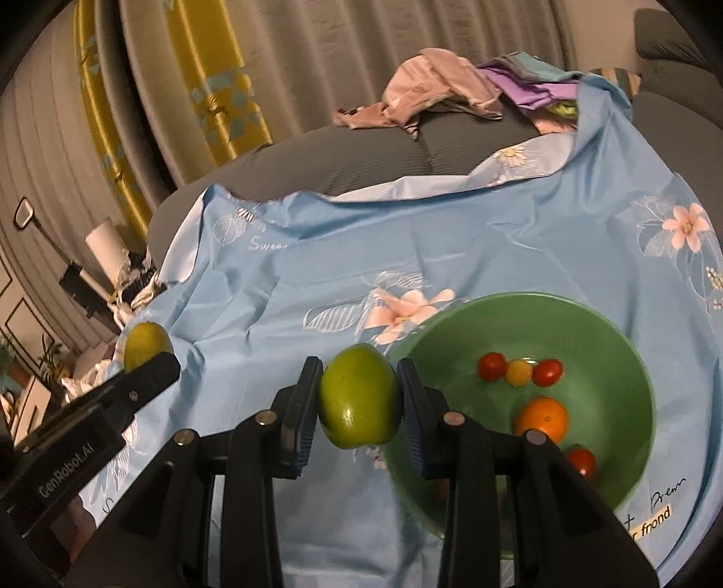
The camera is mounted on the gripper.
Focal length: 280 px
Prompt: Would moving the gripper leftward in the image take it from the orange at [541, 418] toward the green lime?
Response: yes

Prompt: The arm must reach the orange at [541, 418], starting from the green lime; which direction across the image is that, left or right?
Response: right

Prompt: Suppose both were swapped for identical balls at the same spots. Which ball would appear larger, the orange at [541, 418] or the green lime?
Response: the green lime

